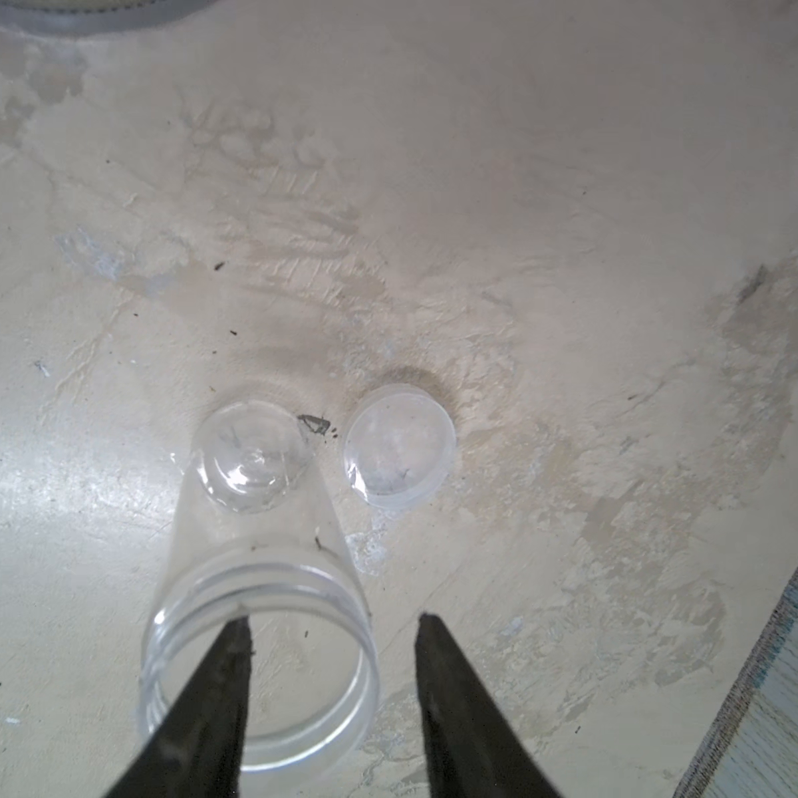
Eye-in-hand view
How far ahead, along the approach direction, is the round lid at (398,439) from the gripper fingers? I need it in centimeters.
Around 11.9 centimeters forward.
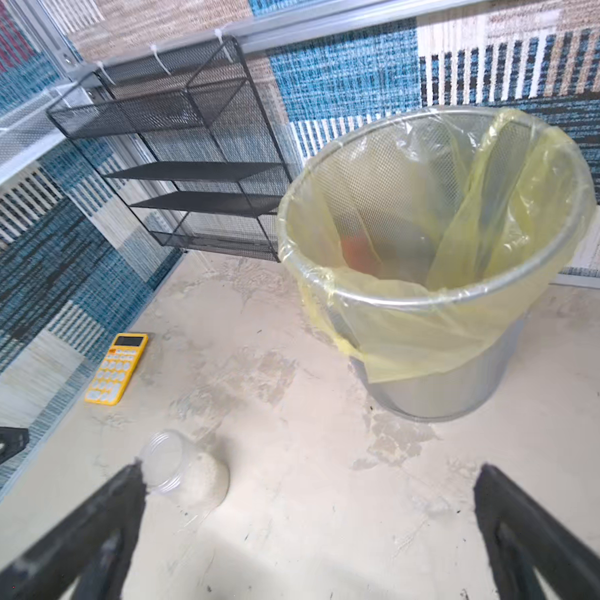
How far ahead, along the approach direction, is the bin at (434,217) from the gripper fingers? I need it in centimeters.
Around 37.7 centimeters forward.
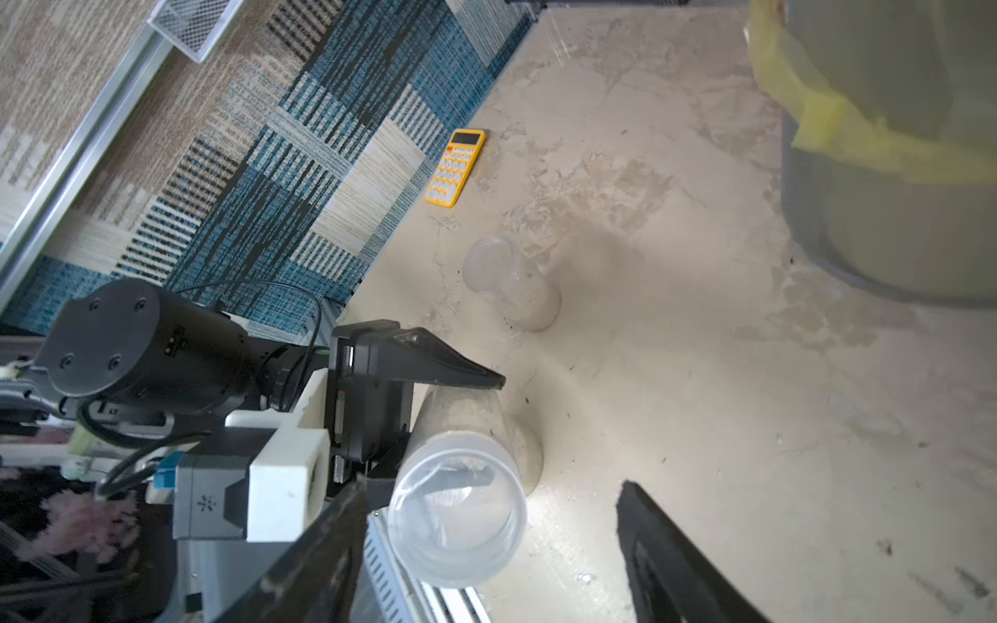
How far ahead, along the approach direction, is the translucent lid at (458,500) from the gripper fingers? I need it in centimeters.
Around 2.9 centimeters forward.
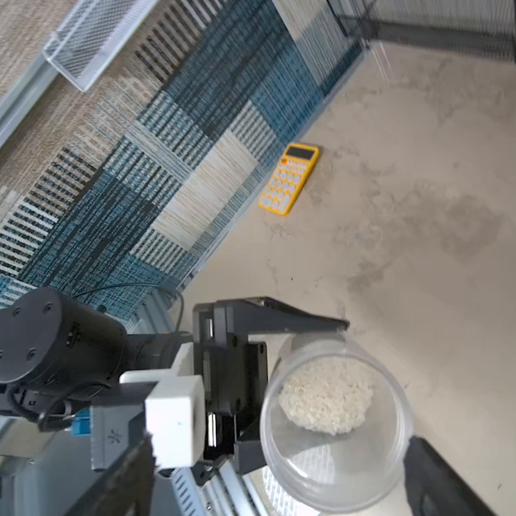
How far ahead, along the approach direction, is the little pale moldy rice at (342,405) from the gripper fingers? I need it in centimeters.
Around 5.1 centimeters forward.
